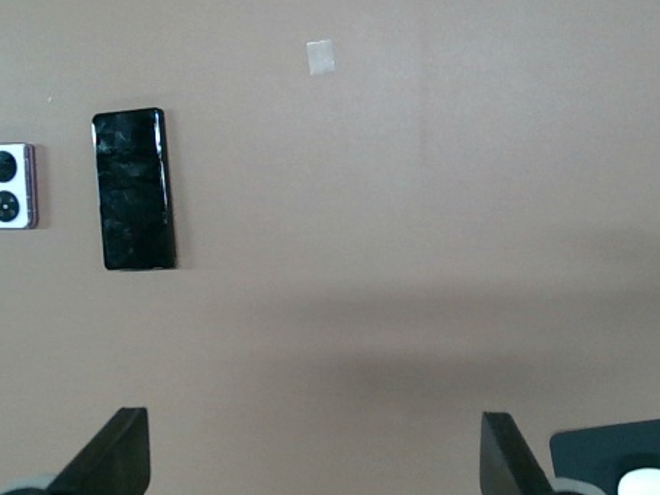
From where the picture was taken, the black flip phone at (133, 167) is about 55.2 centimeters away.
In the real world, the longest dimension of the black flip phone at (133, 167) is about 15.6 centimeters.
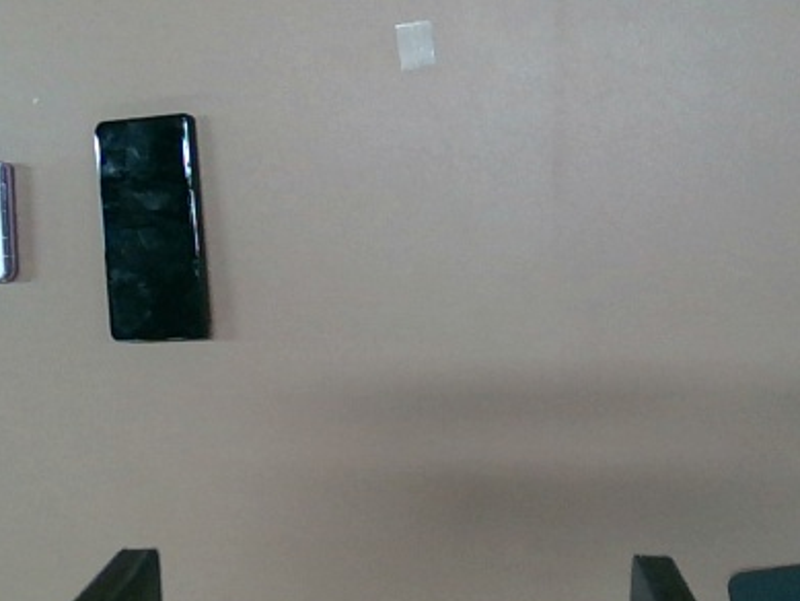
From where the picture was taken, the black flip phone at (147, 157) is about 55.8 centimeters away.
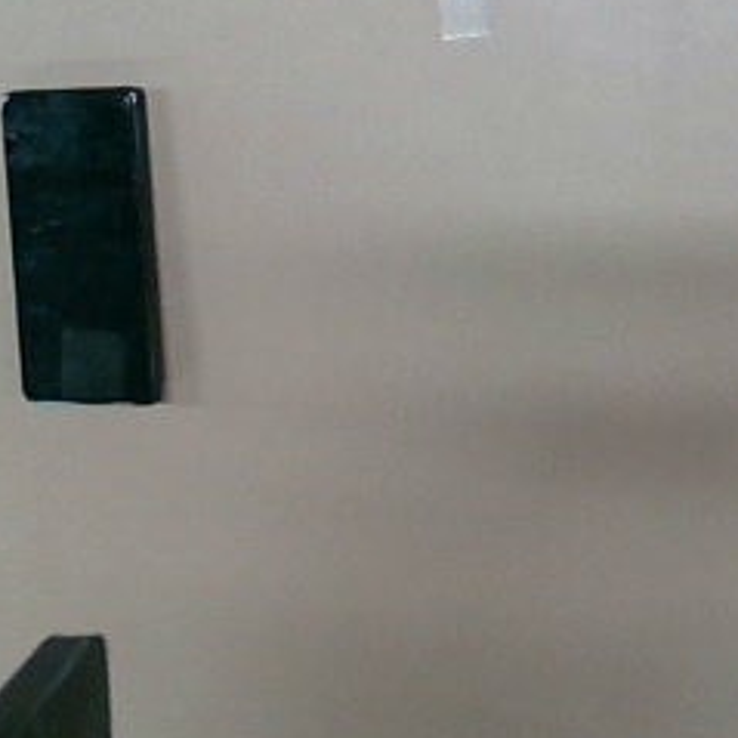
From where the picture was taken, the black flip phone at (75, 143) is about 58.3 centimeters away.
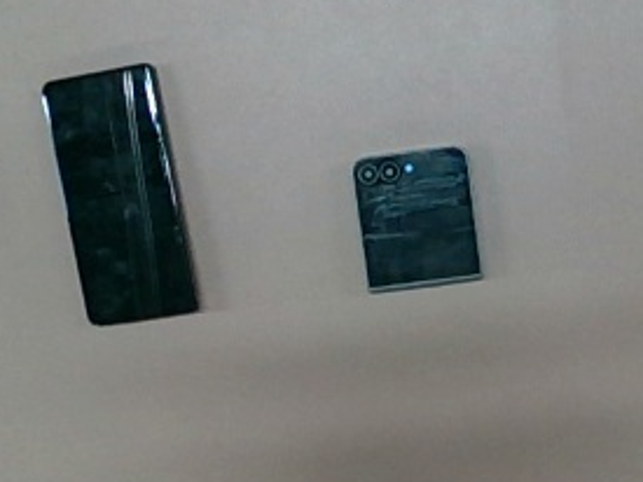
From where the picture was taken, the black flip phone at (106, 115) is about 56.3 centimeters away.
